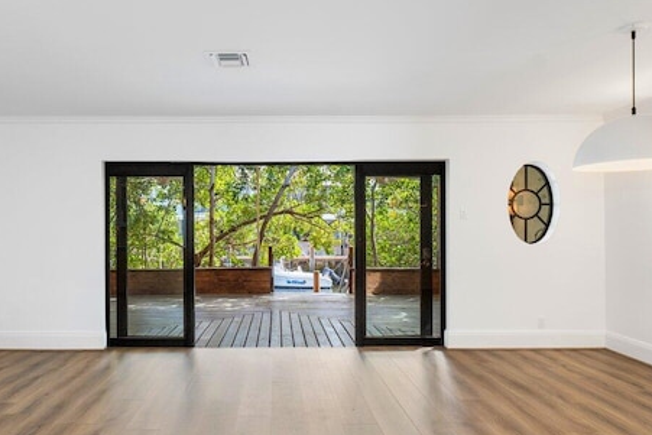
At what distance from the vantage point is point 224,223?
44.0 feet

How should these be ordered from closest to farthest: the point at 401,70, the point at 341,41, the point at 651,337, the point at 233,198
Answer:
1. the point at 341,41
2. the point at 401,70
3. the point at 651,337
4. the point at 233,198

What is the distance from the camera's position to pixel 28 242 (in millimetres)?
5523

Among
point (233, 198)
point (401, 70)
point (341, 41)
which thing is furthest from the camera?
point (233, 198)

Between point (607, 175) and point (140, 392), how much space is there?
5333mm

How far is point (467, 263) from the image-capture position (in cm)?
602

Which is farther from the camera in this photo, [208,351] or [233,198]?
[233,198]

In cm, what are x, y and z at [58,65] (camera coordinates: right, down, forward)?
(-205, -116, 390)

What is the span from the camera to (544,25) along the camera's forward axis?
3.50 meters

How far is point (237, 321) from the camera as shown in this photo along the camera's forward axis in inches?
309

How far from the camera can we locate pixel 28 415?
11.4 feet

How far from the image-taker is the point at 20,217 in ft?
18.1

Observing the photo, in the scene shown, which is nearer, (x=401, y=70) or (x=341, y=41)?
(x=341, y=41)

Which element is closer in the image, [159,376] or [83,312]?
[159,376]

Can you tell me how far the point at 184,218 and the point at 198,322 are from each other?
2.35m

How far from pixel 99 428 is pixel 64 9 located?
2598mm

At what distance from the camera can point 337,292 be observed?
43.8ft

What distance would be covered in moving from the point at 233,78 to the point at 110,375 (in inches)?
112

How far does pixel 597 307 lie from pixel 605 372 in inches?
48.0

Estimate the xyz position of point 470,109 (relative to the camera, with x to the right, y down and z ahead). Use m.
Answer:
(1.47, -1.11, 5.71)

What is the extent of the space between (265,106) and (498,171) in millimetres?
2694

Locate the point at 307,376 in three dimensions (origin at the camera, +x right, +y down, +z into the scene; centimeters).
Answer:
(-18, 143, 469)

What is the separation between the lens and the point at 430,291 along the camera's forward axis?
609cm
